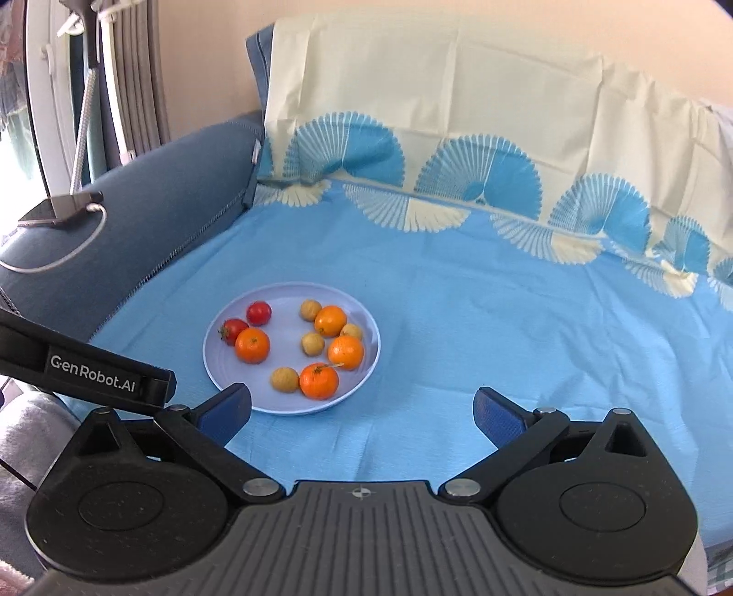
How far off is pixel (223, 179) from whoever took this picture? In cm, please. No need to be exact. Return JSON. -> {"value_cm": 57}
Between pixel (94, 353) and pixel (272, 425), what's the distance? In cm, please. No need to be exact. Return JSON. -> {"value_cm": 22}
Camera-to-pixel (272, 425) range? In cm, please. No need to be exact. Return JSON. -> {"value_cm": 31}
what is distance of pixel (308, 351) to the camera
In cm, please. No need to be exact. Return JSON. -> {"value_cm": 37}
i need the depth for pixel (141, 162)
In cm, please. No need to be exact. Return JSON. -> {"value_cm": 45}
